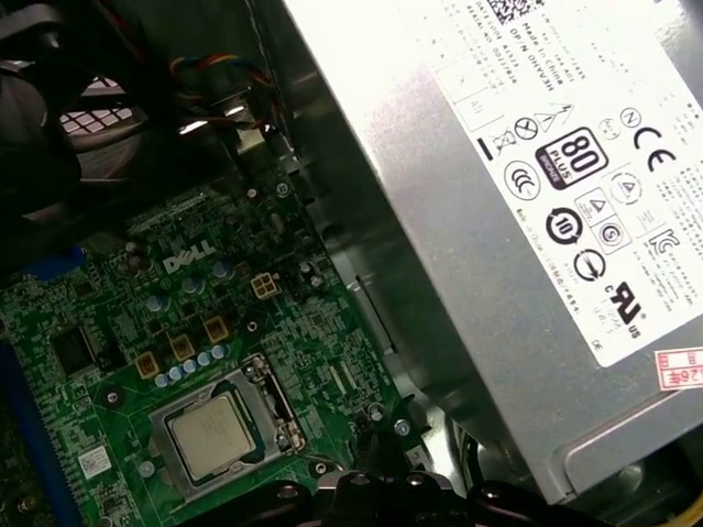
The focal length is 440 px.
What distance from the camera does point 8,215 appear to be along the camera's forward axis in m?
0.135

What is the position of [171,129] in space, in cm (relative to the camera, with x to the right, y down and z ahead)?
(-5.9, -4.4, 14.2)

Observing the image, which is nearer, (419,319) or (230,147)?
(419,319)

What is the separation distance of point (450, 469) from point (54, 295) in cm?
21.8

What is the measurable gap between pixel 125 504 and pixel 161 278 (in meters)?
0.109

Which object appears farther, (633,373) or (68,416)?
(68,416)

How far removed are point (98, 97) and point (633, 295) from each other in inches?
6.54

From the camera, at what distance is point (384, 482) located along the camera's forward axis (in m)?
0.110

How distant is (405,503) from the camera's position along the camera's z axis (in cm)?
10.1

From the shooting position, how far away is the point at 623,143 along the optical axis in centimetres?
8.1

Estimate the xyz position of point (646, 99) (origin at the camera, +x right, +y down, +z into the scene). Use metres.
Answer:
(0.056, -0.031, 0.082)

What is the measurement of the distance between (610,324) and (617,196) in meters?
0.024

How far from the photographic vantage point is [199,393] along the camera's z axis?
208mm

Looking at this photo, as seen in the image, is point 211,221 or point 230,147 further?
point 211,221

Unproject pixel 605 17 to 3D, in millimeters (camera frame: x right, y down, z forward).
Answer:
(49, -48, 84)

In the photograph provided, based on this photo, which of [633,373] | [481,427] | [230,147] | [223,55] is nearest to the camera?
[633,373]

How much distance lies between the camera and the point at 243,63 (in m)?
0.149

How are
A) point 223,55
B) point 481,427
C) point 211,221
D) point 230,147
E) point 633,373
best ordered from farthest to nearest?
point 211,221 > point 230,147 > point 223,55 > point 481,427 > point 633,373

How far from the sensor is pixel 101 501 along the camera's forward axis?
204 millimetres

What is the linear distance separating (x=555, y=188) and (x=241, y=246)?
6.73 inches

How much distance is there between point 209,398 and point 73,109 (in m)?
0.135

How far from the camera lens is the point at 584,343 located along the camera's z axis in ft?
0.250

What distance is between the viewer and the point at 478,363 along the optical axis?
0.250ft
